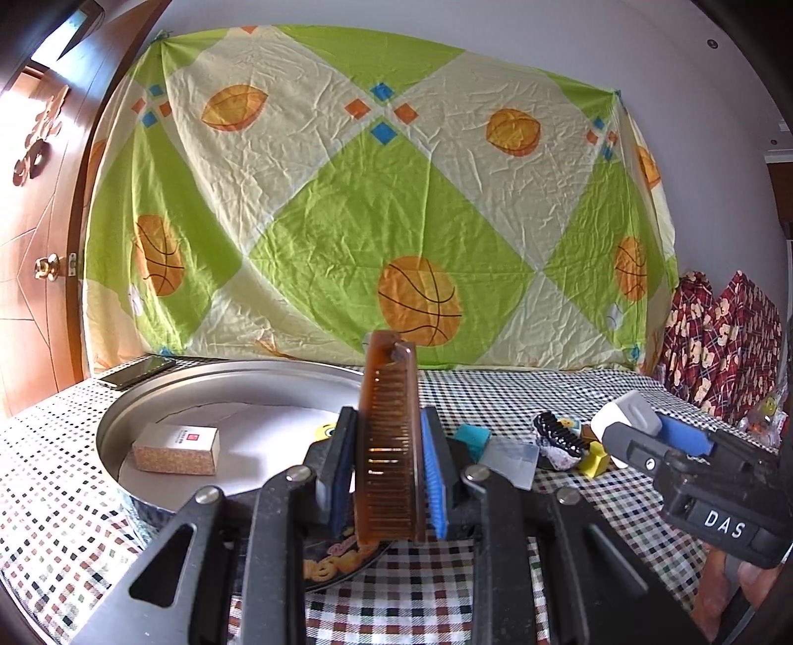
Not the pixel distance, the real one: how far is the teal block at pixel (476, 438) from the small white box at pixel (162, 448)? About 27.8 cm
